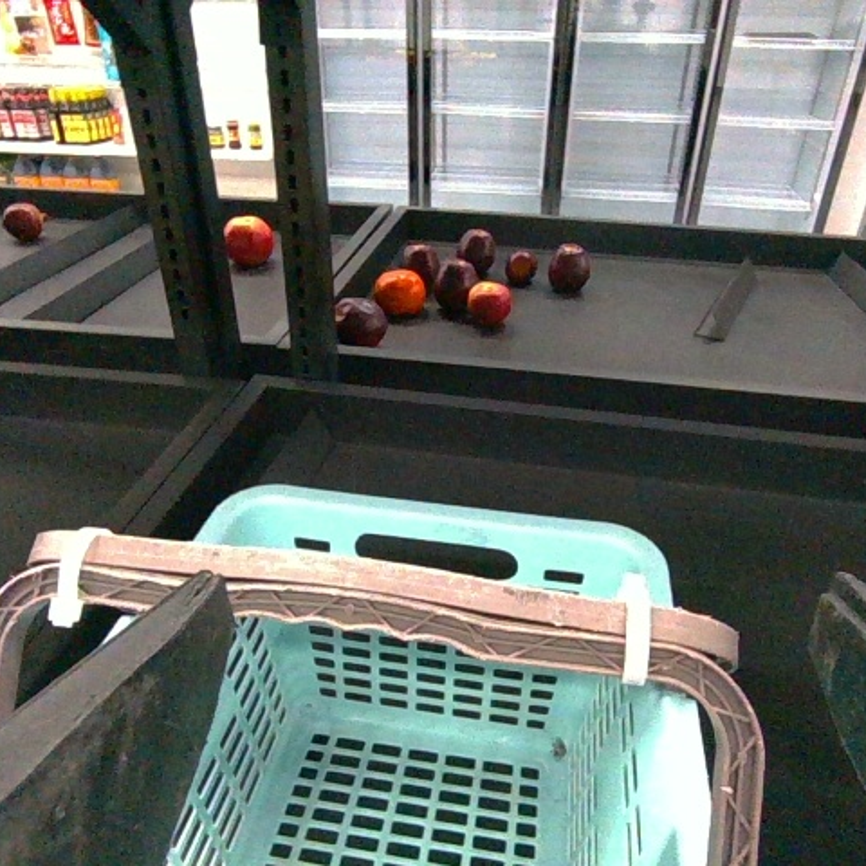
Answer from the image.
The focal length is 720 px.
I'm trying to aim at the brown swing handle at (383, 605) — tell me the sideways and up/down shift. Round it.
The planar move that aligns the end effector with the brown swing handle at (383, 605) is 3 centimeters to the left and 11 centimeters down.
how far ahead along the gripper direction is the brown swing handle at (383, 605)
Round it.
Counting only the direction the gripper points, the brown swing handle at (383, 605) is ahead of the jaw tips by 11 centimeters.
